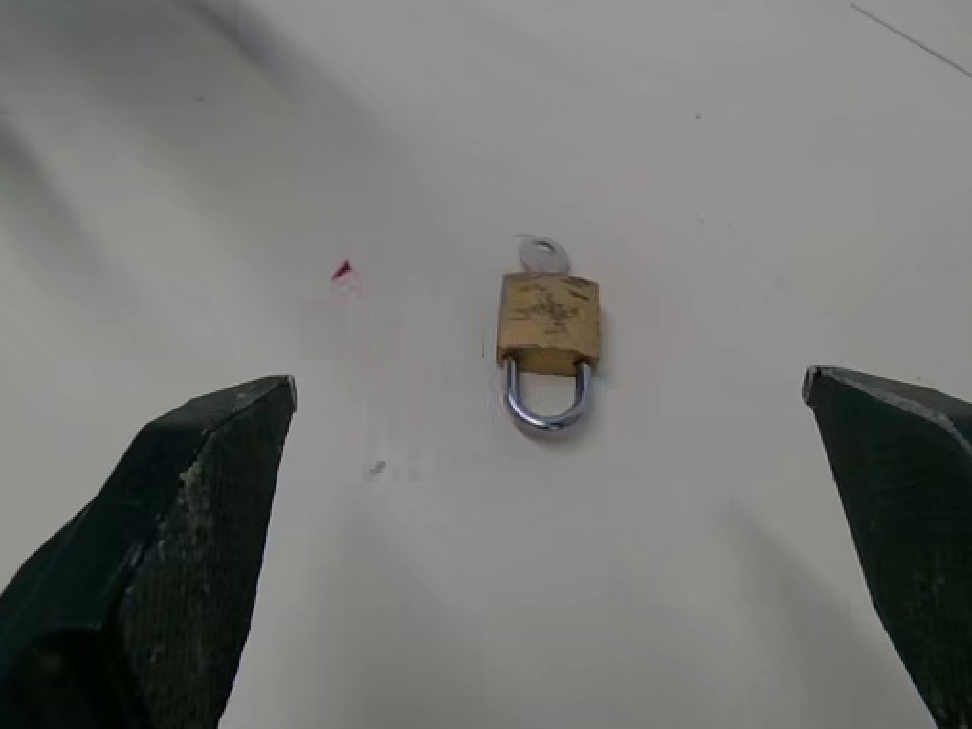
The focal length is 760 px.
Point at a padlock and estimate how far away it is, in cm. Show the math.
Location: (550, 310)
Edge pixels: (498, 349), (597, 355)
Span in pixels = sqrt((597 - 498)^2 + (355 - 349)^2) = 99 px
Actual span ≈ 2.2 cm
Depth = focal length * actual span / span in pixels = 760 * 2.2 / 99 = 16.9 cm
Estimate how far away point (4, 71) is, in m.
0.234
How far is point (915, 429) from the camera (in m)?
0.077
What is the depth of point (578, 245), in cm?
20.1
